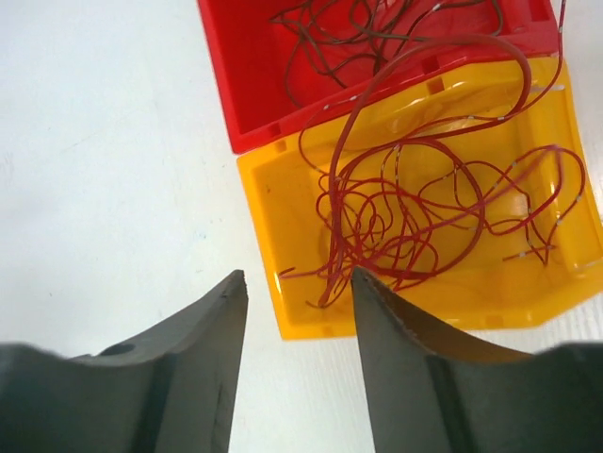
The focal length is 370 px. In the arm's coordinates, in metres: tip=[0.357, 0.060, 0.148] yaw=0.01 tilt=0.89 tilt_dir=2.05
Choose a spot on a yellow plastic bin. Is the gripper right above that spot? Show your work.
Yellow plastic bin: at (486, 293)
Going straight down, the gripper lands at: (391, 236)
Gap right in the picture ≈ 0.065 m
Gap up in the picture ≈ -0.023 m
Picture right, in the arm's axes = (cos(yaw), sin(yaw)) = (cos(0.01), sin(0.01)) = (1.000, 0.010)
Picture up, in the arm's axes = (-sin(yaw), cos(yaw)) = (-0.010, 1.000)
Move = gap right · picture right + gap up · picture up = 0.065 · (1.000, 0.010) + (-0.023) · (-0.010, 1.000) = (0.065, -0.022) m
Goal = tip + move = (0.357, 0.060) + (0.065, -0.022) = (0.422, 0.038) m
Length of the move = √(0.065² + (-0.022)²) = 0.069 m
Lined up (within 0.02 m)? 0.069 ≥ 0.02, so no
